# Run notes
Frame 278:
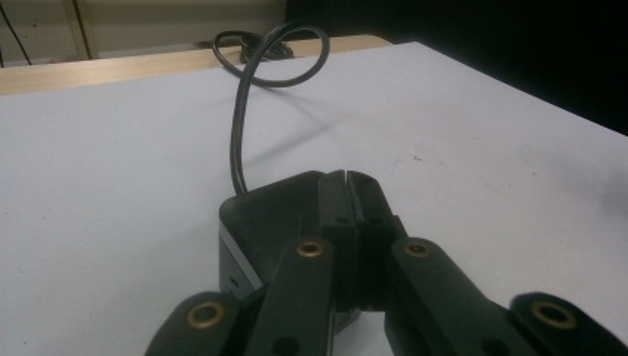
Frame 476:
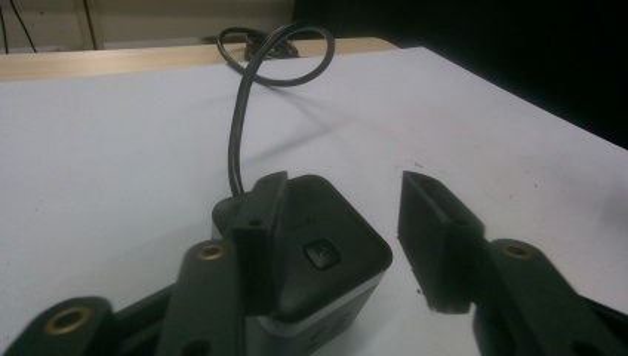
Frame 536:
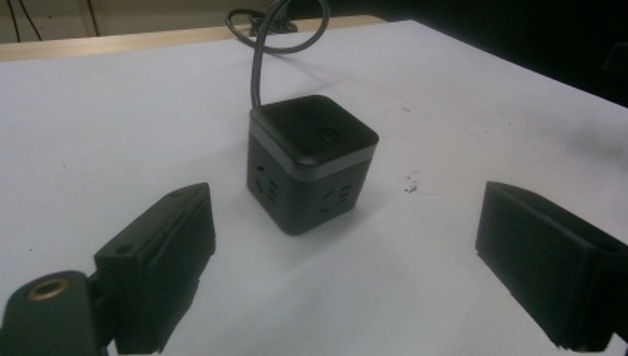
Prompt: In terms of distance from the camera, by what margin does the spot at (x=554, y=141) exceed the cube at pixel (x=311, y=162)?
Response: 7.5 inches

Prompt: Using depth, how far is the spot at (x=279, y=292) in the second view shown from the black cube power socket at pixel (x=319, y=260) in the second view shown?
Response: 1.6 inches

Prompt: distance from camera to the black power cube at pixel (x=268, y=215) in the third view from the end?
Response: 5.3 inches

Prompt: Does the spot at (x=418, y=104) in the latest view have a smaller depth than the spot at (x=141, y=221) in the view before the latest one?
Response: Nope

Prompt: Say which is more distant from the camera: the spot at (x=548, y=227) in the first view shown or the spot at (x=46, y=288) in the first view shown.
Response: The spot at (x=548, y=227) in the first view shown

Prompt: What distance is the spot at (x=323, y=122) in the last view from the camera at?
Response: 7.4 inches

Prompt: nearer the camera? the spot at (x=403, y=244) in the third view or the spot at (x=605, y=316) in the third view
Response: The spot at (x=605, y=316) in the third view

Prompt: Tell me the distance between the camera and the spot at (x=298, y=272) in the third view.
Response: 7.0 inches

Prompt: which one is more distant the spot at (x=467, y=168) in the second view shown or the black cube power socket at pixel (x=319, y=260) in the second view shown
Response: The spot at (x=467, y=168) in the second view shown

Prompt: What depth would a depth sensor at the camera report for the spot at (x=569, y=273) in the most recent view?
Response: 2.7 inches

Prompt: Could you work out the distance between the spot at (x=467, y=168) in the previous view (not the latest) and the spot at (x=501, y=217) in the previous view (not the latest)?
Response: 2.4 inches

